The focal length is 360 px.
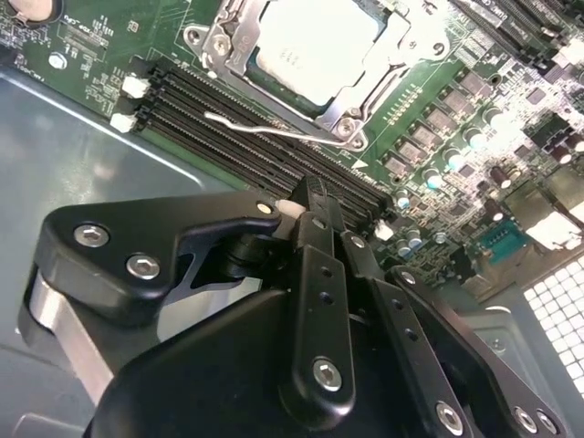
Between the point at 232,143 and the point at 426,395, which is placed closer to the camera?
the point at 426,395

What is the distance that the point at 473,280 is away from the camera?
0.692 ft

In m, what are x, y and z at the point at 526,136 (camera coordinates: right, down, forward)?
(0.119, -0.041, 0.181)

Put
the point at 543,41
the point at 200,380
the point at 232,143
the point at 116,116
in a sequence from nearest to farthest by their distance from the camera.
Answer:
1. the point at 200,380
2. the point at 543,41
3. the point at 116,116
4. the point at 232,143

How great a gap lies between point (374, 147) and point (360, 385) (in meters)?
0.14

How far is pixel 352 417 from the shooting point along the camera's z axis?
6.4 centimetres

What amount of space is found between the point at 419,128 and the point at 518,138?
0.176 feet

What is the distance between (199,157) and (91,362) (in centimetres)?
14.7

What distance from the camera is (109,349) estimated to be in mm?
64

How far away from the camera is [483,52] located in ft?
0.52

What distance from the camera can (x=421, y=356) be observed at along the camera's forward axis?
77 millimetres

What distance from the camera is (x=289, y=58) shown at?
0.16m

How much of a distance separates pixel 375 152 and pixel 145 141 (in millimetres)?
123

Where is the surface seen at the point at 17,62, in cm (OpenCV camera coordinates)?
(-13.3, -7.6, 17.5)

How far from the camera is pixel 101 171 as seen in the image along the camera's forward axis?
19.6 centimetres

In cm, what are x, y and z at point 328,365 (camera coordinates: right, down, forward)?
(0.7, 2.6, 6.4)

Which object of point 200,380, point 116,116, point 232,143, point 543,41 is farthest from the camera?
point 232,143

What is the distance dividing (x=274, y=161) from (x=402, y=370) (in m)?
0.14

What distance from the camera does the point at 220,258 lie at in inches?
4.17

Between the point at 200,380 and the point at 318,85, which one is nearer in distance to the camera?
the point at 200,380

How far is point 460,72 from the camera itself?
164 mm

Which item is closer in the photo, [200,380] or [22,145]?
[200,380]

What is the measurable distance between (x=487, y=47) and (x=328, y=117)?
7.5 centimetres
